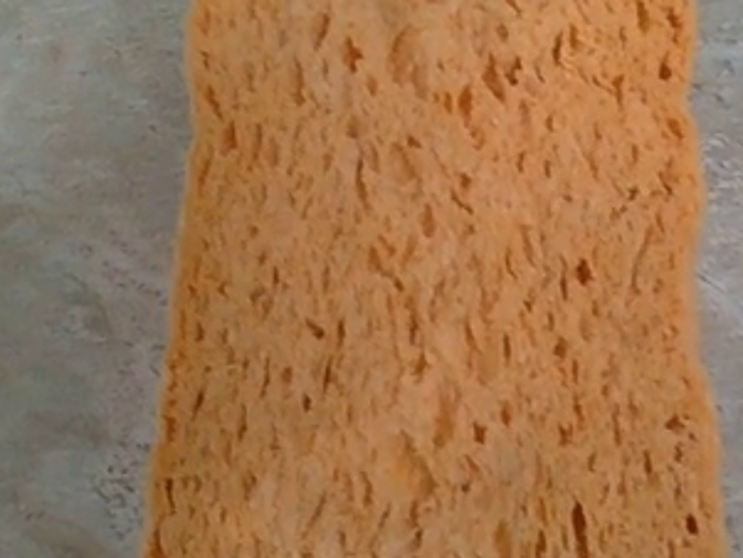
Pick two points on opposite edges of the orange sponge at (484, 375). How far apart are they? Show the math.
Real span ~ 4.6 cm
Endpoints: (166, 375), (704, 375)
Span in pixels = 704 - 166 = 538 px
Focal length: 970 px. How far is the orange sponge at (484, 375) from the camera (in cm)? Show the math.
Depth = focal length * real span / span in pixels = 970 * 4.6 / 538 = 8.3 cm
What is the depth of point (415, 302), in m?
0.087
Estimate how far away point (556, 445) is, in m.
0.082
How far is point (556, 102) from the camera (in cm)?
8.7
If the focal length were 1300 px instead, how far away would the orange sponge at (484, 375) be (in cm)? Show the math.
Depth = focal length * real span / span in pixels = 1300 * 4.6 / 538 = 11.1 cm
